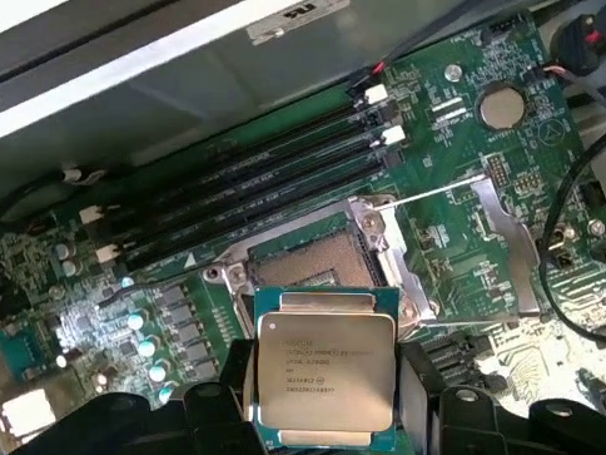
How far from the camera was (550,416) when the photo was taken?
9.9cm

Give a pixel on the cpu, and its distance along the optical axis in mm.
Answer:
(326, 369), 140 mm

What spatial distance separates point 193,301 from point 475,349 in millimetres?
140

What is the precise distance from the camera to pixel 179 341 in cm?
25.7

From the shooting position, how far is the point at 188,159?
0.251m

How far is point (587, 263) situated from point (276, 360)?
18.1cm

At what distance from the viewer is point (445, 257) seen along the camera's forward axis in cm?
24.8

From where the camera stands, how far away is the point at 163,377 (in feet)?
0.832

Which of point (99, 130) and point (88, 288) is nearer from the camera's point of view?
point (99, 130)

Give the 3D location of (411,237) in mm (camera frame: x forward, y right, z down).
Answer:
(248, 54, 5)

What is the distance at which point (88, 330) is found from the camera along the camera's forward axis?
26.1 cm

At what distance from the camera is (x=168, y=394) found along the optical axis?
0.832 feet

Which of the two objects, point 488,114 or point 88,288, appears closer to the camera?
point 488,114

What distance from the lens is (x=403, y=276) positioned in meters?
0.238

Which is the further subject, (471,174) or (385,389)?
(471,174)

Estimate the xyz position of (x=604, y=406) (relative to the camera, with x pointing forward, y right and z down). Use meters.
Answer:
(0.241, 0.145, 0.086)

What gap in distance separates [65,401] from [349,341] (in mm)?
183

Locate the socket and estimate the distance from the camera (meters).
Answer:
(314, 263), 0.244 meters

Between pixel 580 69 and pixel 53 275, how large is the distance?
27.2 centimetres
